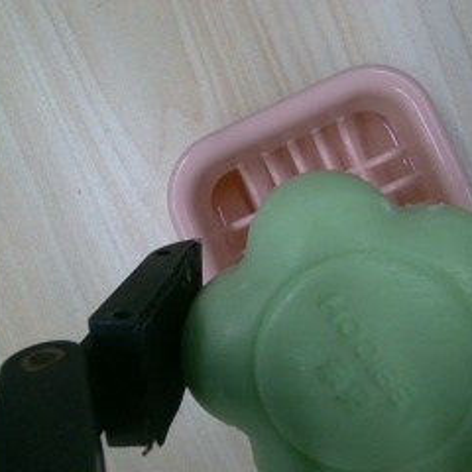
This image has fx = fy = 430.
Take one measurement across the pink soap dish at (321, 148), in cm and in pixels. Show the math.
Real size ≈ 8.4 cm
Edge pixels: (169, 203), (445, 131)
Size in the image = √((445 - 169)² + (203 - 131)²) = 285 px
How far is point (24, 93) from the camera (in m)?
0.166
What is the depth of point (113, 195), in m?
0.164
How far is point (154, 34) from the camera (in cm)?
16.1
